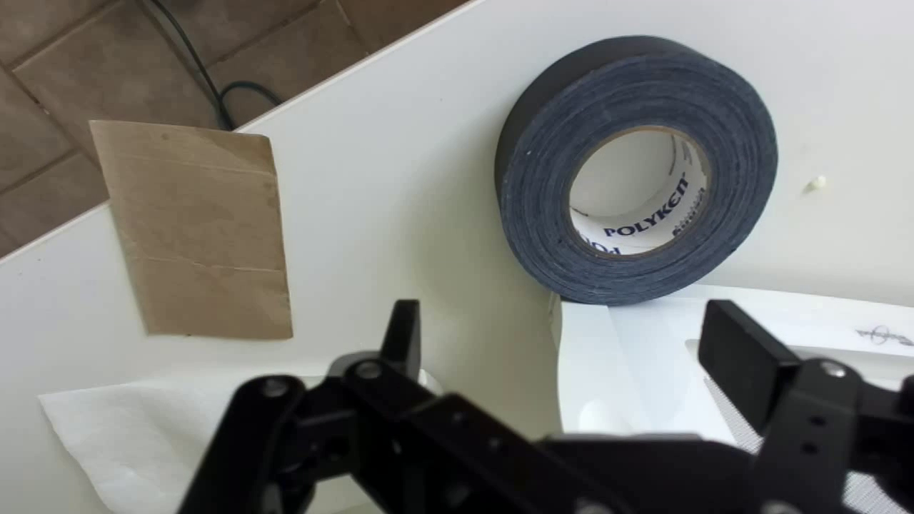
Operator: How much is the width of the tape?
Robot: The breadth of the tape is about 0.156 m.
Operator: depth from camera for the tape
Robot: The z-distance from the camera to the tape is 0.260 m.
